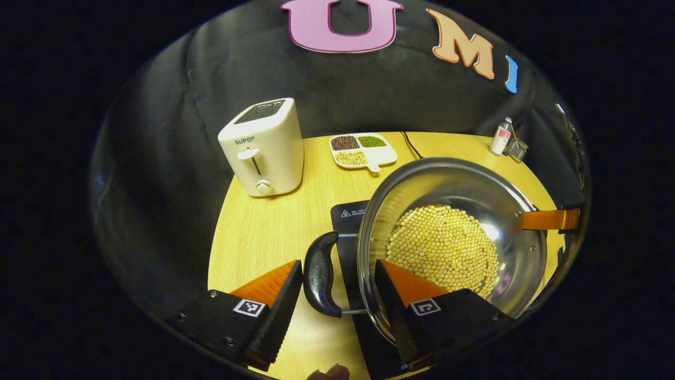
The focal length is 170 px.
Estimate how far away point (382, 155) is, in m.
0.38
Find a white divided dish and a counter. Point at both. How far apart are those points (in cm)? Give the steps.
White divided dish: pixel (363, 151), depth ≈ 39.5 cm
Counter: pixel (252, 238), depth ≈ 24.9 cm
Difference across the image ≈ 28.7 cm
Depth difference = 39.5 − 24.9 = 14.6 cm
Distance = √(difference across the image² + depth difference²) = √(28.7² + 14.6²) = 32.2 cm
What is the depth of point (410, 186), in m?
0.19
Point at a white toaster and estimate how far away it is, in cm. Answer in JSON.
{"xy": [264, 148], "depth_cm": 22.7}
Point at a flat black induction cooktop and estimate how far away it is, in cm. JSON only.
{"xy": [347, 214], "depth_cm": 23.2}
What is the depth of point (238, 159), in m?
0.23
